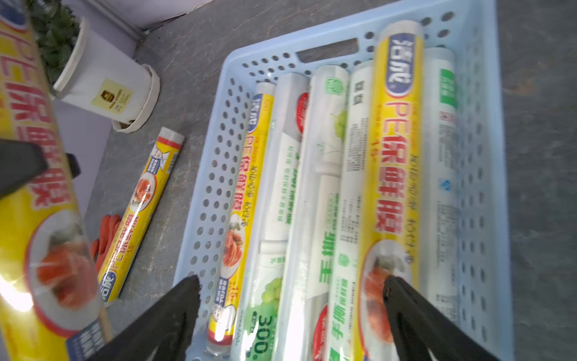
Is pixel (466, 111) nearer to the camera than pixel (370, 82), or the other way round?
Pixel (466, 111).

Quick one: depth of pixel (502, 289)? A rough figure will do.
~11 centimeters.

Distance of pixel (64, 62) from the lens? A rough figure will do.
~35 centimeters.

Can you measure pixel (466, 111) to pixel (373, 137)? A rough figure will do.
~8 centimeters.

Please report the distance between the lens and pixel (373, 137). A rough figure will do.
~16 centimeters.

What's the as-the-crow-flies distance from pixel (328, 319) to pixel (502, 289)? A rough figure will do.
~12 centimeters.

Is pixel (328, 319) less than 36 centimeters out from the lens? Answer yes or no.
Yes.

